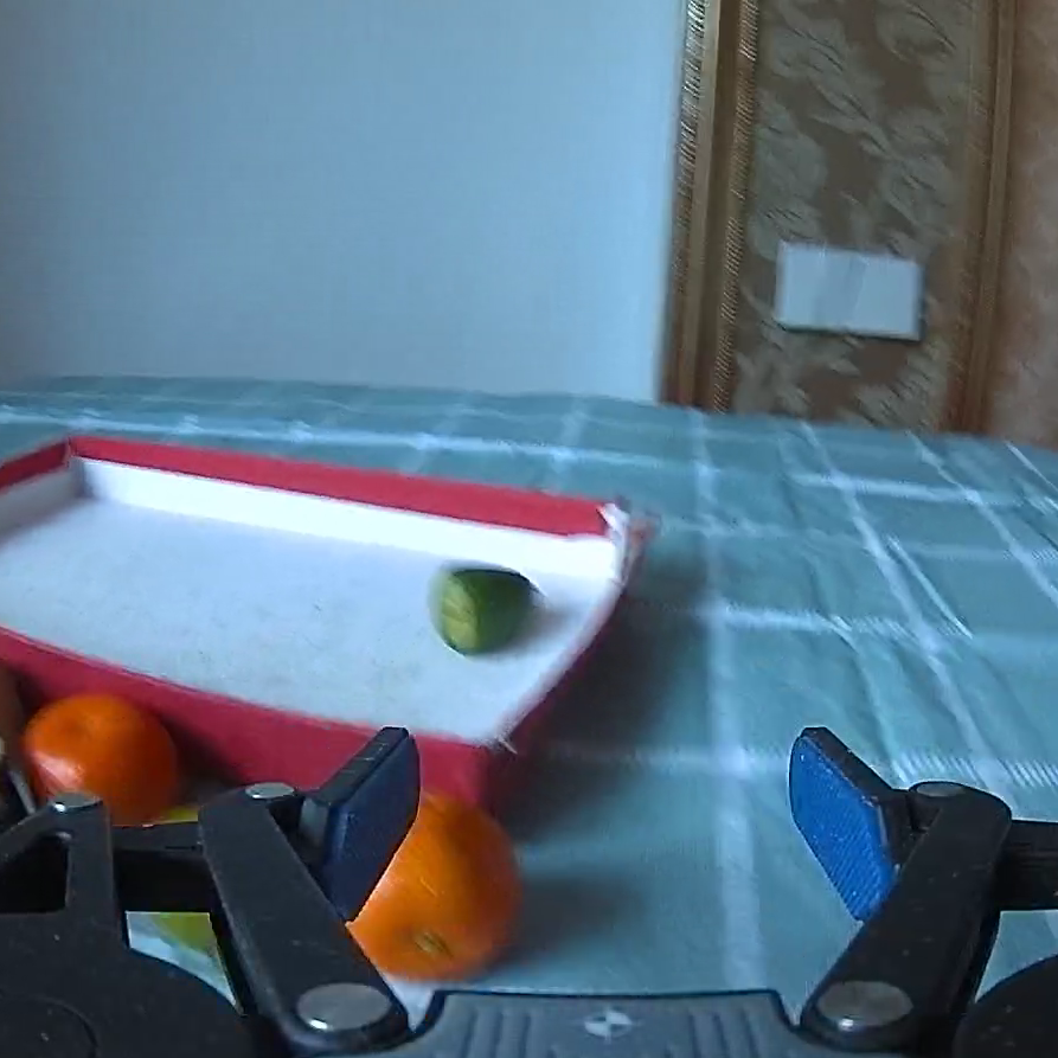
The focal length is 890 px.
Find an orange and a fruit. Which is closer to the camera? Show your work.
Orange: pixel (440, 912), depth ≈ 16.0 cm
Fruit: pixel (480, 607), depth ≈ 30.9 cm
Depths: 16.0 < 30.9
Closer: orange
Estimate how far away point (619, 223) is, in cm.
93.6
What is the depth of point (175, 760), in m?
0.216
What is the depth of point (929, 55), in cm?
86.8
